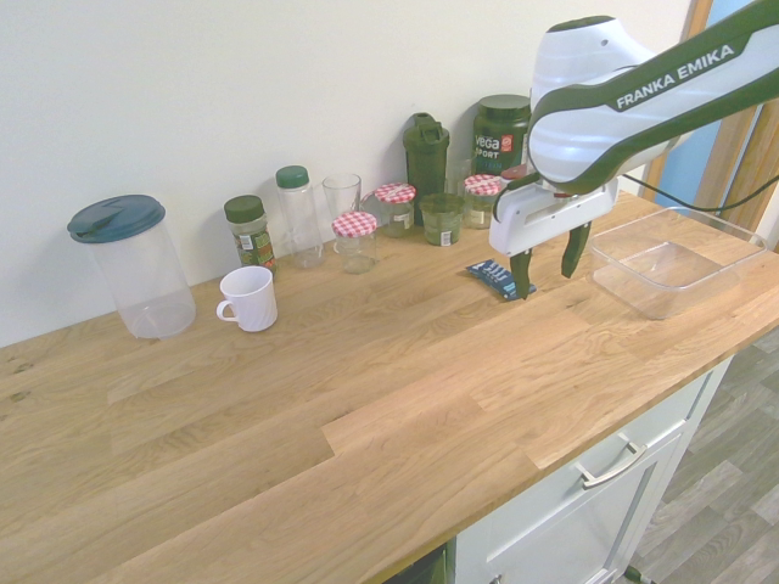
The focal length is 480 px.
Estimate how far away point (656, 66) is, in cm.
35.8
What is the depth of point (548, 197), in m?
0.594
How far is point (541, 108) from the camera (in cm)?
44.9
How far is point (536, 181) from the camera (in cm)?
58.9
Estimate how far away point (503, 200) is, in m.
0.579
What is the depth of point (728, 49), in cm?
32.0
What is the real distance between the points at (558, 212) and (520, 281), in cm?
11.4
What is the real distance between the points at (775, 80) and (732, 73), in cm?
2.6
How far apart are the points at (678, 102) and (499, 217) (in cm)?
25.4
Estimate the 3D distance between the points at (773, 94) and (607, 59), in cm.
19.6
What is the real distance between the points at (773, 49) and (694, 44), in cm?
4.7
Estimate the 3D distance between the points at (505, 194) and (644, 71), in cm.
22.5
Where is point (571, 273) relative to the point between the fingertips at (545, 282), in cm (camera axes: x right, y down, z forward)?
3.9, -1.5, 0.3
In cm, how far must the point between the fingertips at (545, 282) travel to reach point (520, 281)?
5.7
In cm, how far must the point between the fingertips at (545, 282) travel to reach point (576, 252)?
6.1
